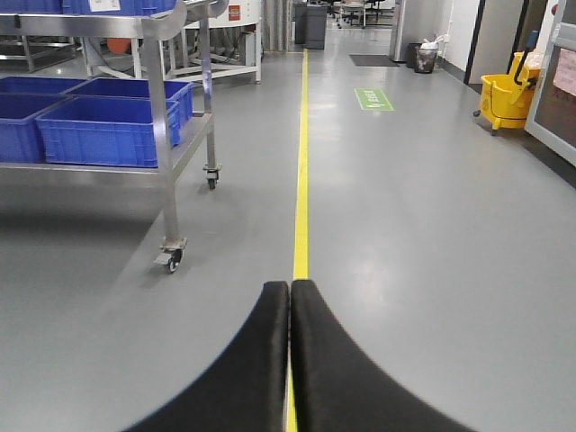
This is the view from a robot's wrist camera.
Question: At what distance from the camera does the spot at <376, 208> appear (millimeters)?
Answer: approximately 2243 mm

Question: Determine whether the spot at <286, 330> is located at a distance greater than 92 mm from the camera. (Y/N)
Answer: N

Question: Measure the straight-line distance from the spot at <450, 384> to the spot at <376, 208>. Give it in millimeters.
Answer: approximately 1074 mm

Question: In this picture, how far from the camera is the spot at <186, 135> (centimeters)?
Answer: approximately 173.0 cm

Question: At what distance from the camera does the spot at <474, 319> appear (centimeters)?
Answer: approximately 153.9 cm

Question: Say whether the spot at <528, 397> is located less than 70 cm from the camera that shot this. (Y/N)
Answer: N

